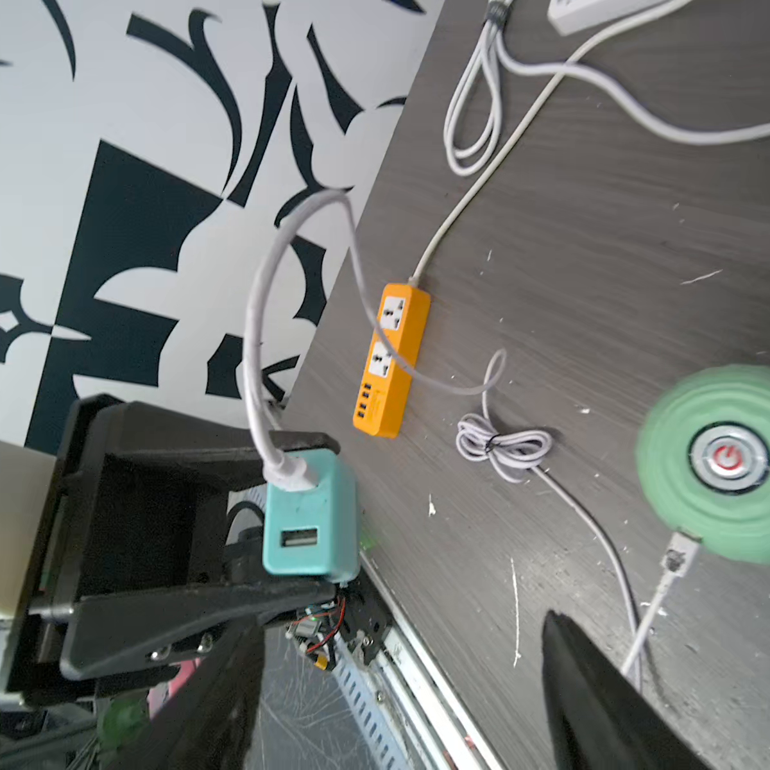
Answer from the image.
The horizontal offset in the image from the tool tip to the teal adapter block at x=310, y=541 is three centimetres to the left.
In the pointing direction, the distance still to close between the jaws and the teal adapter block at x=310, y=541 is five centimetres.
